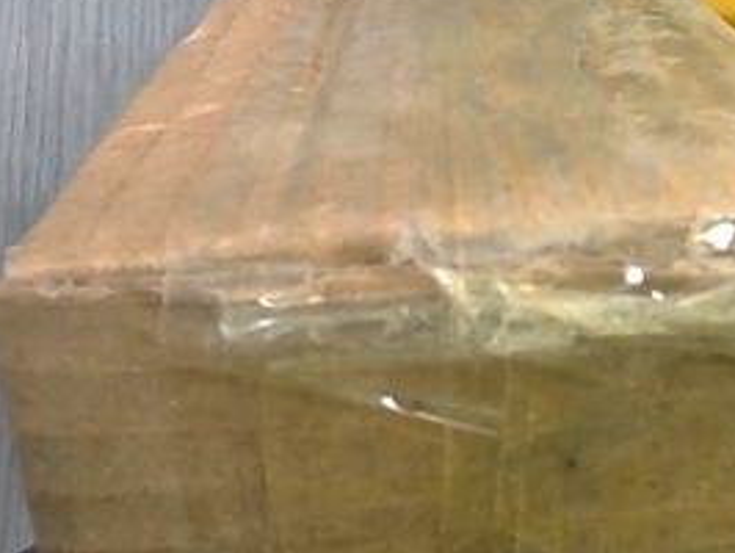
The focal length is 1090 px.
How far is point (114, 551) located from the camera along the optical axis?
7.0cm

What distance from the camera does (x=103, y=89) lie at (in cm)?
31.9

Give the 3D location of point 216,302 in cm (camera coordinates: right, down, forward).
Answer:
(-0.8, 0.1, 6.2)

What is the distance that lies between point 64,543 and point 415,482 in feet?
0.073

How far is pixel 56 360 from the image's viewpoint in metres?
0.064

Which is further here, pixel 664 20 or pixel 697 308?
pixel 664 20

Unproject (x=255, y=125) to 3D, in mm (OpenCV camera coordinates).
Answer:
(-8, -11, 81)

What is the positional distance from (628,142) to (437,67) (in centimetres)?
2.3

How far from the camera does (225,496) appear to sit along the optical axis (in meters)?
0.067

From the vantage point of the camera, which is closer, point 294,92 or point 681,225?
point 681,225

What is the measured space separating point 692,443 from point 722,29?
4.1cm

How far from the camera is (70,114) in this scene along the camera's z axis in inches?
12.36

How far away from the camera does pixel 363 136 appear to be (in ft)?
0.250

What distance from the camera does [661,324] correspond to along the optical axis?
6.2cm

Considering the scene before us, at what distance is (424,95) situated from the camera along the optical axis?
82 mm

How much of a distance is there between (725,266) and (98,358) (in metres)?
0.036

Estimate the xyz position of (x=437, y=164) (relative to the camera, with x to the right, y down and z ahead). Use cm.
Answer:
(0.5, -0.7, 7.0)

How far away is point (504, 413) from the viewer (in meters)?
0.064

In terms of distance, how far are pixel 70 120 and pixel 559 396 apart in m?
0.271
